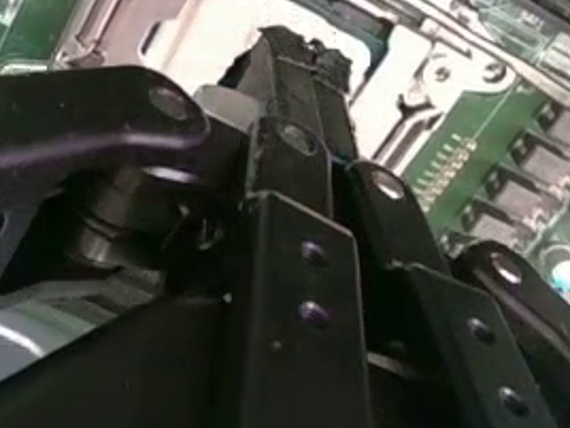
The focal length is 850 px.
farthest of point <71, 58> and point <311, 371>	Point <71, 58>
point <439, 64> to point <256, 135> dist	80 mm
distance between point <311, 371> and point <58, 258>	43 mm
